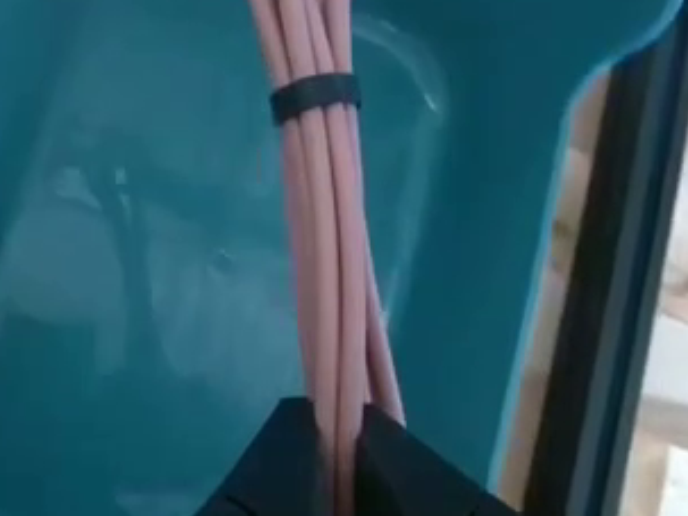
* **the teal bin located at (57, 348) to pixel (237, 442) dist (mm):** 55
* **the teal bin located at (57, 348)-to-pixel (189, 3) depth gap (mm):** 29
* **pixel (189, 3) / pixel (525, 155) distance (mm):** 104
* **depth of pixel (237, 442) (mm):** 202
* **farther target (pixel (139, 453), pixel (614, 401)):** pixel (614, 401)
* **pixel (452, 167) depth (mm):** 233
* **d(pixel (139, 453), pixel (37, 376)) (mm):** 34
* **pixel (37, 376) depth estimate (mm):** 182
